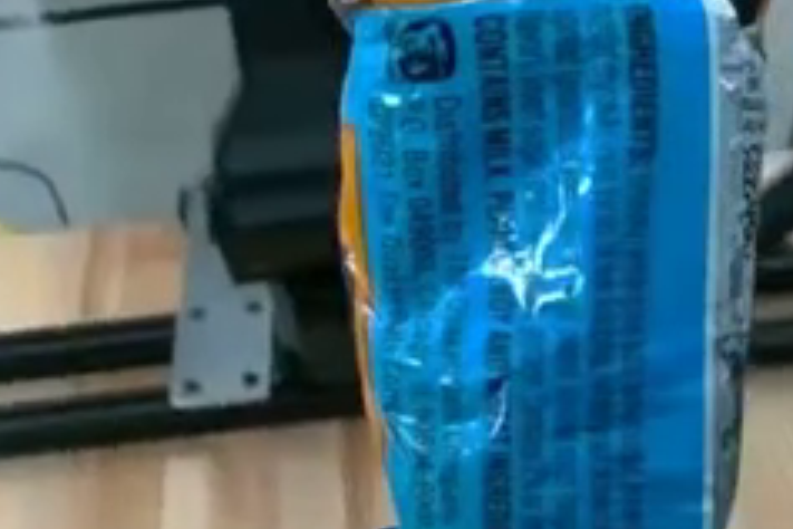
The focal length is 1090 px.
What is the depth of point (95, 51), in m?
2.540
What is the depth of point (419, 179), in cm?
7.9
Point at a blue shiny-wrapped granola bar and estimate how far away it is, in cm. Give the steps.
Location: (543, 346)
Edges: (372, 385), (740, 370)
Size in pixels = √((740 − 372)² + (385 − 370)²) = 368 px
Physical size ≈ 2.8 cm
Depth = focal length × physical size / size in pixels = 1090 × 2.8 / 368 = 8.3 cm
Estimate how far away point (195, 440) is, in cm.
54.6
